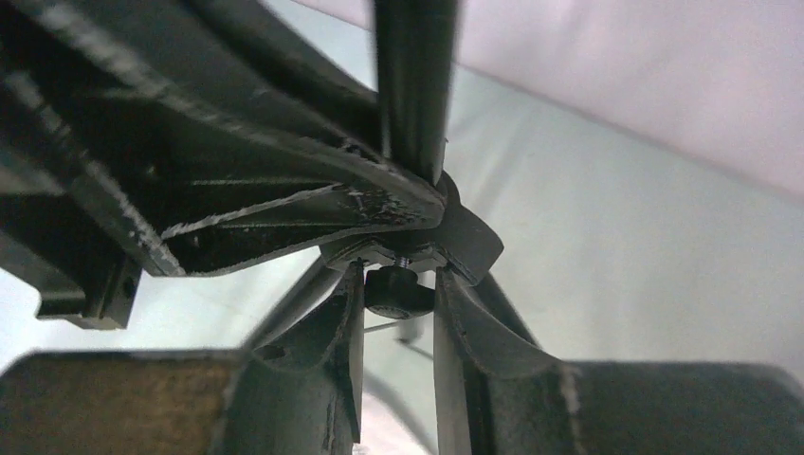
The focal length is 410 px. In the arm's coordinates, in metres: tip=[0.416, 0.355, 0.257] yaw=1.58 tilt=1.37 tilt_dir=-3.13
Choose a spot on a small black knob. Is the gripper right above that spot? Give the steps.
Small black knob: pixel (398, 293)
Spot straight below the gripper: (401, 274)
Offset right in the picture ≈ -0.001 m
Offset up in the picture ≈ -0.011 m
Picture right, in the arm's axes = (cos(yaw), sin(yaw)) = (cos(1.58), sin(1.58)) = (-0.009, 1.000)
Picture up, in the arm's axes = (-sin(yaw), cos(yaw)) = (-1.000, -0.009)
Move = offset right · picture right + offset up · picture up = -0.001 · (-0.009, 1.000) + (-0.011) · (-1.000, -0.009) = (0.011, -0.001) m
Goal = tip + move = (0.416, 0.355) + (0.011, -0.001) = (0.427, 0.354) m
Length of the move = √(0.011² + (-0.001)²) = 0.011 m
Lined up (within 0.02 m)? 0.011 < 0.02, so yes
